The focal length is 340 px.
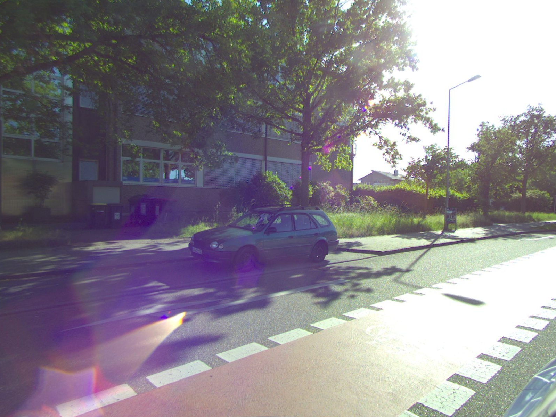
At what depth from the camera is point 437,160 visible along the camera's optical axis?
23344 millimetres

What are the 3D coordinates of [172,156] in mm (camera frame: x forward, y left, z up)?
(24836, 7663, 3655)

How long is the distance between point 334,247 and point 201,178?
1401cm

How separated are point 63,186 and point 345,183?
74.1ft

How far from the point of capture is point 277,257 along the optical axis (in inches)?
333

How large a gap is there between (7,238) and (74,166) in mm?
9903

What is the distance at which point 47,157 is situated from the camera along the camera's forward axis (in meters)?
20.0

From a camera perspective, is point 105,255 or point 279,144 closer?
point 105,255

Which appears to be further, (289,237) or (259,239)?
(289,237)

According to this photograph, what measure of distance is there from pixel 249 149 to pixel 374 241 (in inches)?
527

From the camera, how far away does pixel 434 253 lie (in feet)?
37.2

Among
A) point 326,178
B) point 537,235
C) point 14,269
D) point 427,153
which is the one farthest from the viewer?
point 326,178

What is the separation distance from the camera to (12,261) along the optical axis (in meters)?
7.27

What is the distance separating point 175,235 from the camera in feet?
40.2

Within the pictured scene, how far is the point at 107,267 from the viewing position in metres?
7.51

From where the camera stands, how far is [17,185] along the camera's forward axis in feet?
50.5

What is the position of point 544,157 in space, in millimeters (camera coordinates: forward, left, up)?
(37359, -28213, 5219)

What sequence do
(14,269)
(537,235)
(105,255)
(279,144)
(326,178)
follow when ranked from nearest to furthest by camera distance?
(14,269) < (105,255) < (537,235) < (279,144) < (326,178)

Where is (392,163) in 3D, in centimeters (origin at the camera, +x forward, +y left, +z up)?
(1919, -633, 238)

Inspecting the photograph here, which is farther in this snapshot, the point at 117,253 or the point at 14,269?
the point at 117,253

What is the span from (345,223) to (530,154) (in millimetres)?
32560

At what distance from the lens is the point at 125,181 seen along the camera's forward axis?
18.9 m

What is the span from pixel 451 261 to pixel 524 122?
123ft
